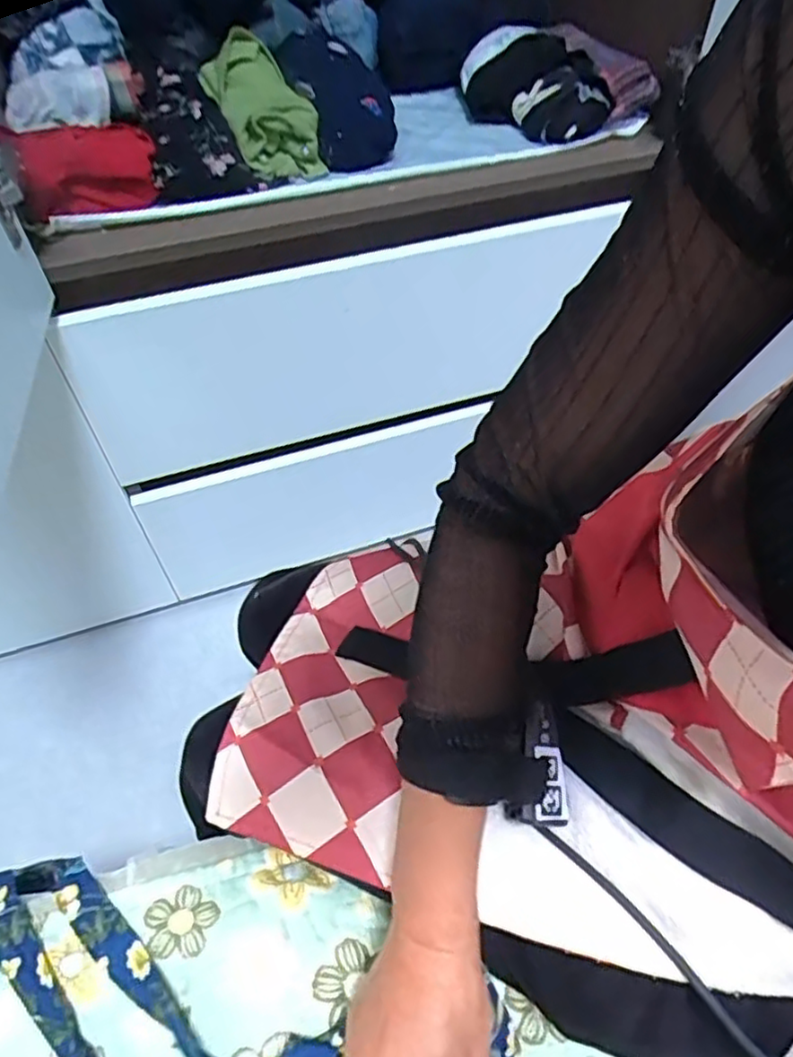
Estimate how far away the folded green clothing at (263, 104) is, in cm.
73.2
